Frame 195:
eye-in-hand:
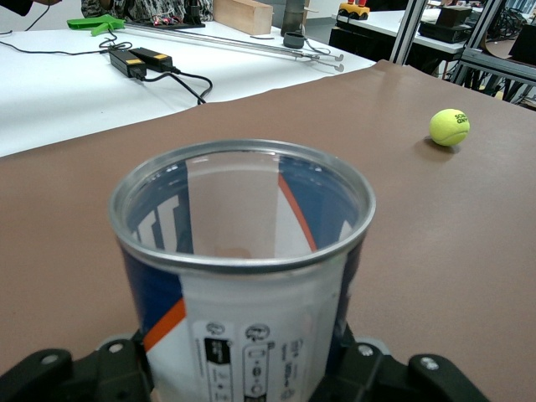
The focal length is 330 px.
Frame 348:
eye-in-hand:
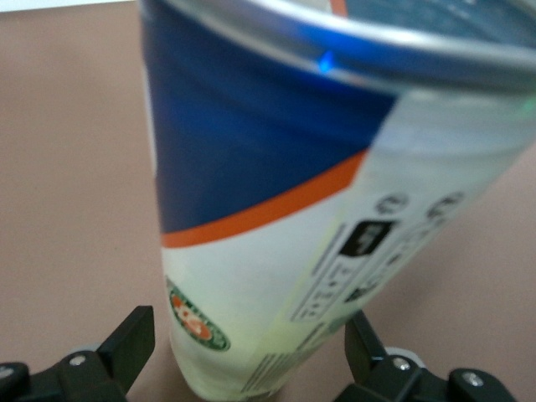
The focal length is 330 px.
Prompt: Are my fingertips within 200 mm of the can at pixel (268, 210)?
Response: yes

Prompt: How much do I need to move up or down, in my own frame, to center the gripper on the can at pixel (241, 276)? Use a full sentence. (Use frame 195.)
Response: Seen from the wrist camera, the can at pixel (241, 276) sits off the gripper axis vertically, at 52 mm up.

